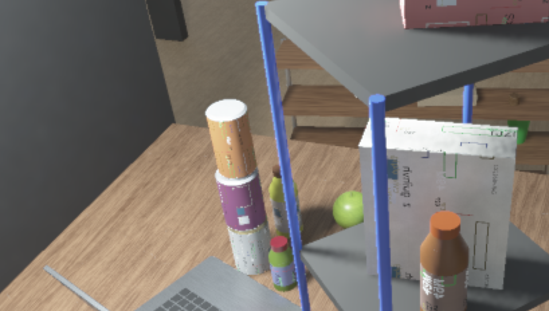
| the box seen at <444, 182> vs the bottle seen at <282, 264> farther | The bottle. |
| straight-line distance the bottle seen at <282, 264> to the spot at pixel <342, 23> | 2.2 feet. |
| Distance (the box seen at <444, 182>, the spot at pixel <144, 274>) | 2.7 feet. |
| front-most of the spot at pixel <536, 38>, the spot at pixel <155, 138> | The spot at pixel <536, 38>. |
